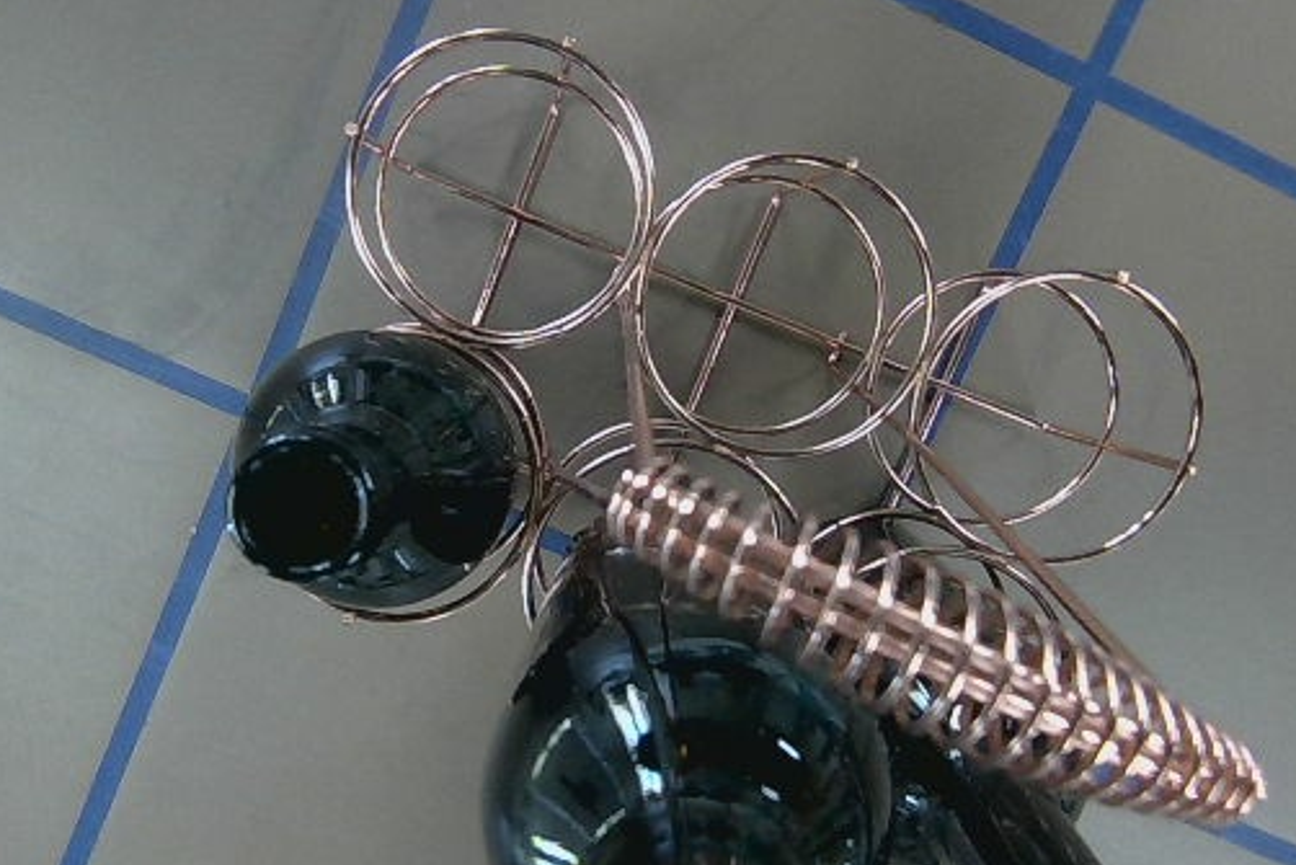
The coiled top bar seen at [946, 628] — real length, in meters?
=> 0.10 meters
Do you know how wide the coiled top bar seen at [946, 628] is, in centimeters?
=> 2 centimeters
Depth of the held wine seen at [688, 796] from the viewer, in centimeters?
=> 17 centimeters
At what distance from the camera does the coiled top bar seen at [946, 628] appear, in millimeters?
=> 157 millimeters
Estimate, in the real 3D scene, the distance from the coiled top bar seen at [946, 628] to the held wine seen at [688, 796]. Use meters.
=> 0.04 meters
